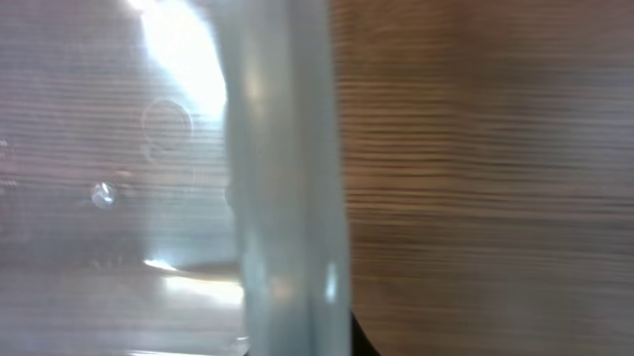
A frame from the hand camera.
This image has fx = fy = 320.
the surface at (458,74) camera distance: 118 mm
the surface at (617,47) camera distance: 111 mm
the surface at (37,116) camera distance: 131 mm
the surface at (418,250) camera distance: 136 mm
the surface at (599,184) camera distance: 123 mm
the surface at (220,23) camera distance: 117 mm
